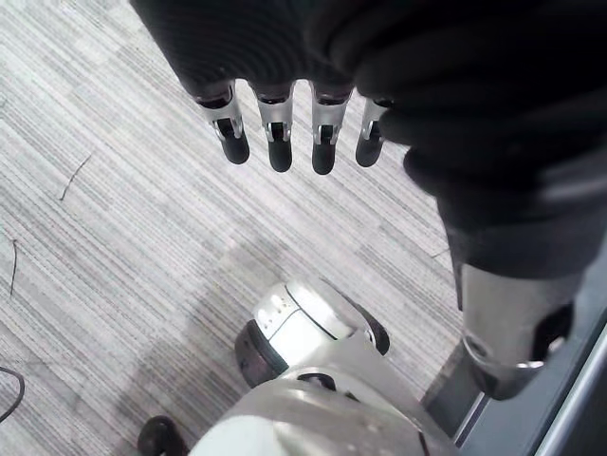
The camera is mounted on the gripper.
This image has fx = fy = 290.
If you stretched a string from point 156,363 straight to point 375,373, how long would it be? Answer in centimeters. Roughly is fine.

I get 44 cm.

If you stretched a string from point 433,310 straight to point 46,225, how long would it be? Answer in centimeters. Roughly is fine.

I get 73 cm.

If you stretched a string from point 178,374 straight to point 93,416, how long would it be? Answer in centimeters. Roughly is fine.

I get 15 cm.

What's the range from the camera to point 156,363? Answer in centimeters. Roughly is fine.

About 50 cm.

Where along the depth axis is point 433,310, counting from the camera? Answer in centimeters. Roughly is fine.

Roughly 55 cm.

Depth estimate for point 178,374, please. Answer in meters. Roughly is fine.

Maybe 0.50 m.

